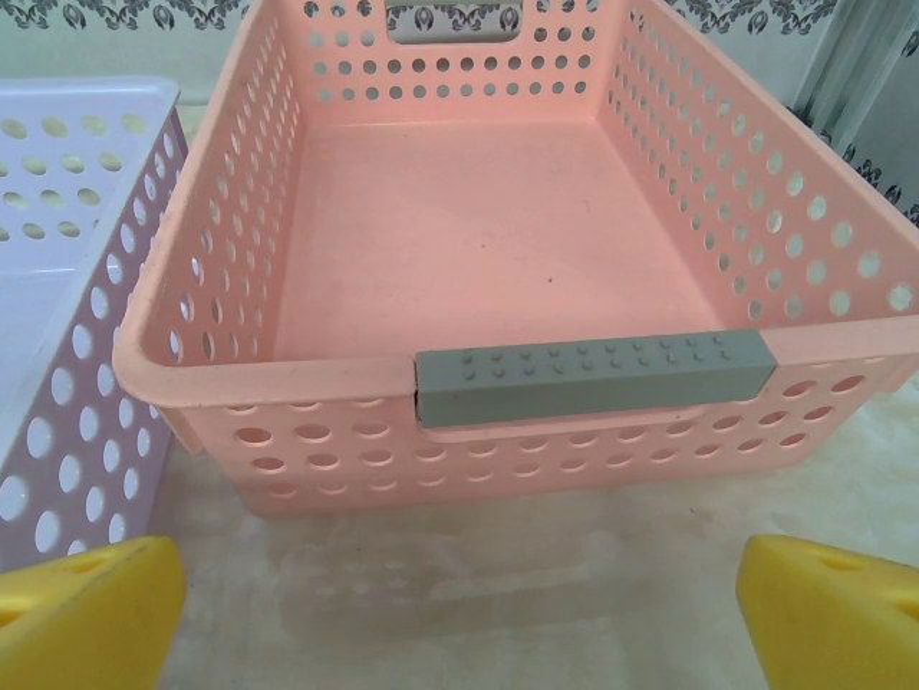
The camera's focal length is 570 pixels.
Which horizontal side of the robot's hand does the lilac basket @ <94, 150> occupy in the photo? left
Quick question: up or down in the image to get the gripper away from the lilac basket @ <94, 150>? down
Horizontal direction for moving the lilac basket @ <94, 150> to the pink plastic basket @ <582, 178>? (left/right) right
